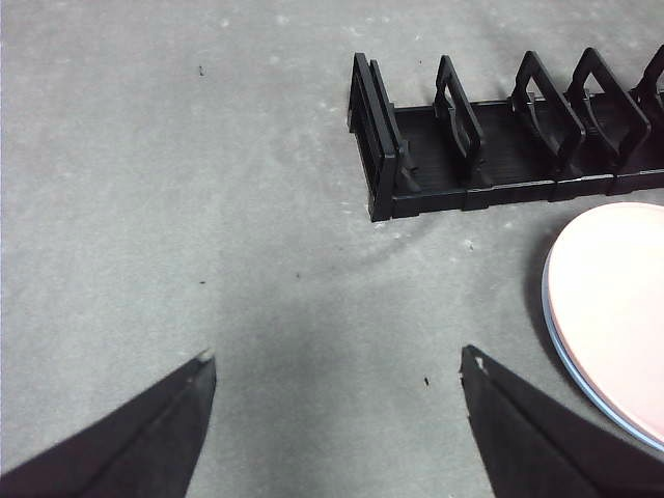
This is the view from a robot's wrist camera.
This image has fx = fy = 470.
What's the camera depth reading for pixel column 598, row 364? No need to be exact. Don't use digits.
Thirteen inches
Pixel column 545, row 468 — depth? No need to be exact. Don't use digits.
Three inches
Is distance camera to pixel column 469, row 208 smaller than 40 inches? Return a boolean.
True
